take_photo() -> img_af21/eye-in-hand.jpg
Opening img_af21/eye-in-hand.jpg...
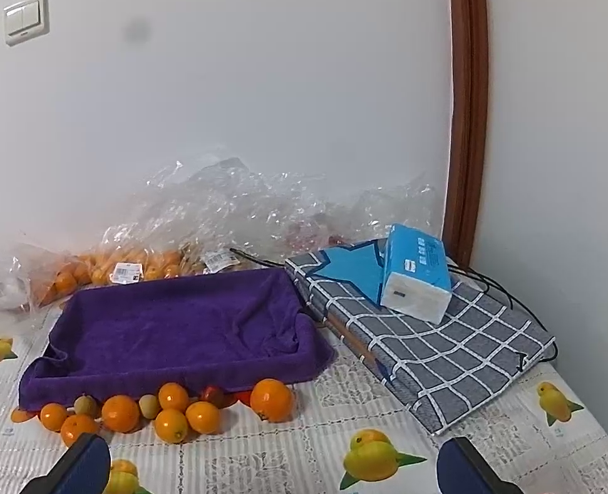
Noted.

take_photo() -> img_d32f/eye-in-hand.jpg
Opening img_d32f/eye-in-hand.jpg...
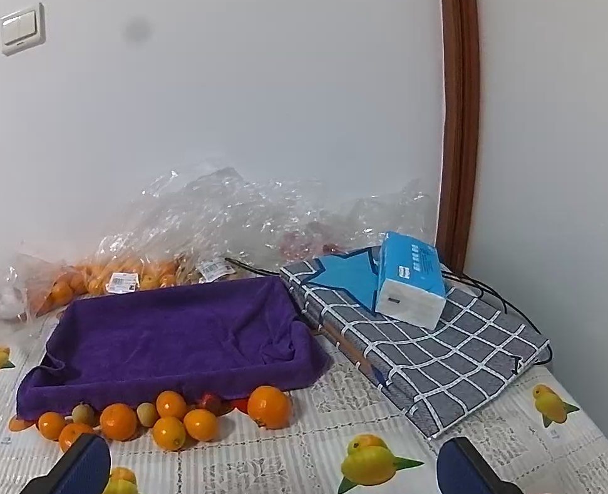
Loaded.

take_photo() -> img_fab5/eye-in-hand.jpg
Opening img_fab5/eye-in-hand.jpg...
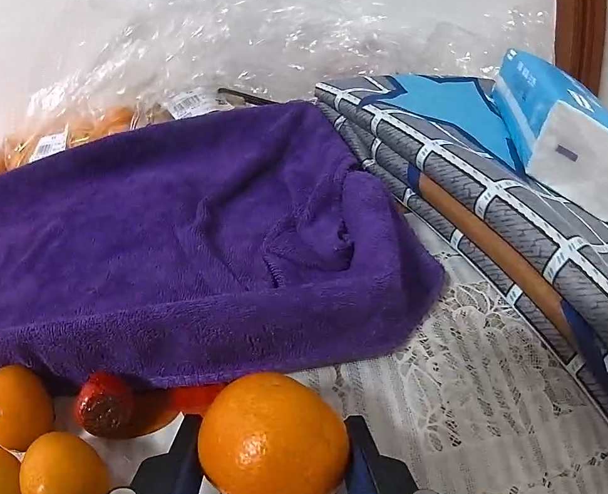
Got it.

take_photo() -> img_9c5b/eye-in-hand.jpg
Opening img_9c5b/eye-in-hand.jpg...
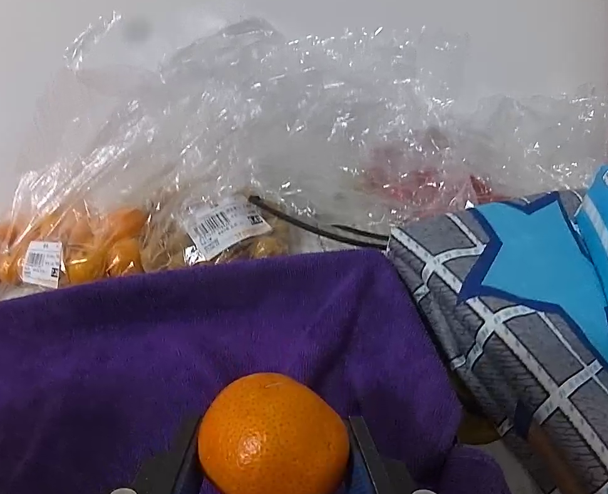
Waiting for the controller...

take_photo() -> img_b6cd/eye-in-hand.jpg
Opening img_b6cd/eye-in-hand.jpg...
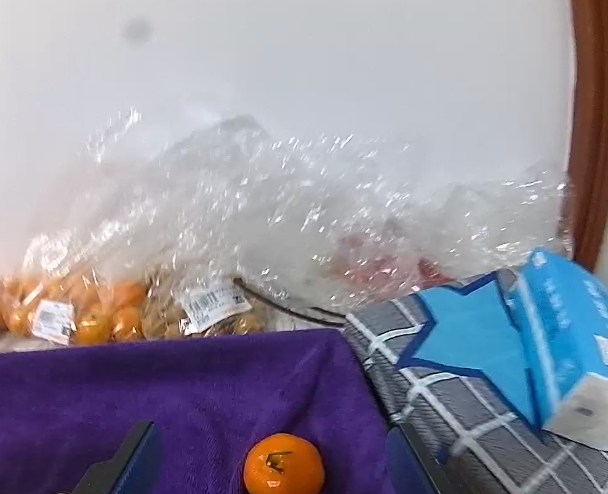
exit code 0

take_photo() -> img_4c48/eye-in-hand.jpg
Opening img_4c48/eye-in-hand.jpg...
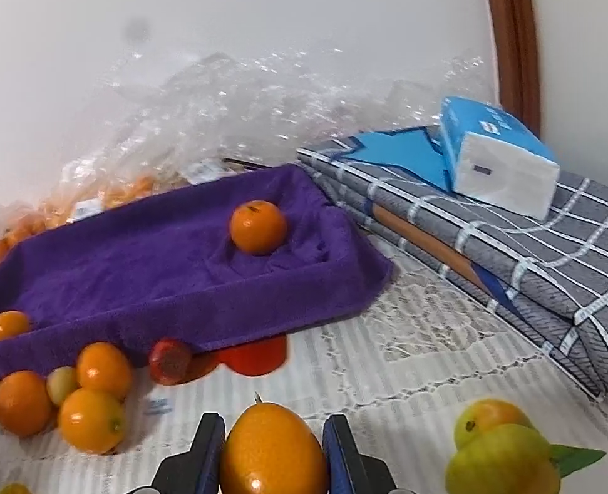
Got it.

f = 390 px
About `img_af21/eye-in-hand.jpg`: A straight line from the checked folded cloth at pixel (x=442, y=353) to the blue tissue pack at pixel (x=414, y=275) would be 10.4 cm long.
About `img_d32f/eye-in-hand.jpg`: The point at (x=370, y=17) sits 63.2 cm from the camera.
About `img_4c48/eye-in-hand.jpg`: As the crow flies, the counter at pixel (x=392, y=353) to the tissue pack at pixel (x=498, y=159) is 18.4 cm.
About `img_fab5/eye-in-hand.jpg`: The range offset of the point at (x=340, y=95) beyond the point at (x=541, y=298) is 10.6 cm.
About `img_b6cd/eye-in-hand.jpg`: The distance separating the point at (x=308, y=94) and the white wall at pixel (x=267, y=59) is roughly 5.6 cm.
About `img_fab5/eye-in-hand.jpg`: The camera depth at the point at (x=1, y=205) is 25.9 cm.
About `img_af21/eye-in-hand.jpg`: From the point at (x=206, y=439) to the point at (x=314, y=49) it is 63.2 cm.
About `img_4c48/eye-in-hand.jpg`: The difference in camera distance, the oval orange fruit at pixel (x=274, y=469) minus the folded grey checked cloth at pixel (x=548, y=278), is -8.4 cm.
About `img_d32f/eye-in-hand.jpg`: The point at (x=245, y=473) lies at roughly 30.2 cm from the camera.
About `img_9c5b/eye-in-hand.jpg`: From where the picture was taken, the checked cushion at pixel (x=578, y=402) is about 11.3 cm away.
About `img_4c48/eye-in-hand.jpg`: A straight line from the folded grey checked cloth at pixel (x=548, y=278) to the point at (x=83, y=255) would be 39.9 cm long.
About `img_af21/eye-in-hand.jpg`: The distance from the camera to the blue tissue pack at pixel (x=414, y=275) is 47.2 cm.
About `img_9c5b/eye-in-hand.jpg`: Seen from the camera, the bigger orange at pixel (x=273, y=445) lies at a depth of 8.3 cm.
